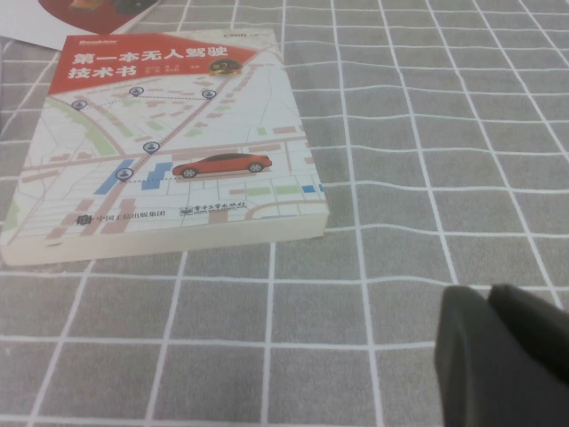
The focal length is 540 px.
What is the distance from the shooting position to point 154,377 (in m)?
0.230

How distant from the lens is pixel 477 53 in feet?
1.431

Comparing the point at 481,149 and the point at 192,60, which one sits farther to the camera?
the point at 192,60

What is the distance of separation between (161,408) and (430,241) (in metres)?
0.158

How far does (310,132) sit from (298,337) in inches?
6.37

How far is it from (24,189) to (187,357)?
0.137m

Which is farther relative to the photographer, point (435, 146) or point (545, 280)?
point (435, 146)

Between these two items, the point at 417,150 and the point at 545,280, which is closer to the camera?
the point at 545,280

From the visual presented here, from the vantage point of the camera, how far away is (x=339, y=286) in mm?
264

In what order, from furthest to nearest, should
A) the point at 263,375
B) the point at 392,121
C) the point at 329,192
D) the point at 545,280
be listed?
the point at 392,121 → the point at 329,192 → the point at 545,280 → the point at 263,375

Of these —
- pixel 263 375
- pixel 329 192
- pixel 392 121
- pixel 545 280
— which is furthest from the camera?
pixel 392 121

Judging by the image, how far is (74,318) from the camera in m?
0.254

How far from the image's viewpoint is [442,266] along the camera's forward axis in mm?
273

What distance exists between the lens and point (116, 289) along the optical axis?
0.266 metres

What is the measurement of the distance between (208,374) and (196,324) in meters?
0.028

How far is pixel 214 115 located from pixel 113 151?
0.067 metres

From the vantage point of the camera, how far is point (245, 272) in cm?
27.2

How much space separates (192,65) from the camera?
0.389m

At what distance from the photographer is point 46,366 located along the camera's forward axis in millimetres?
236

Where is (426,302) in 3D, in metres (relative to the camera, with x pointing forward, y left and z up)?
(0.256, -0.071, -0.040)

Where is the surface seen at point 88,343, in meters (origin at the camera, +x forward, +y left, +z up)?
(0.244, 0.085, -0.056)

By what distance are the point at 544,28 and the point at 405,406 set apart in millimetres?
392

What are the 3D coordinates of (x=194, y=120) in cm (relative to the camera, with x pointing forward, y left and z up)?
(33.9, 5.2, 6.3)
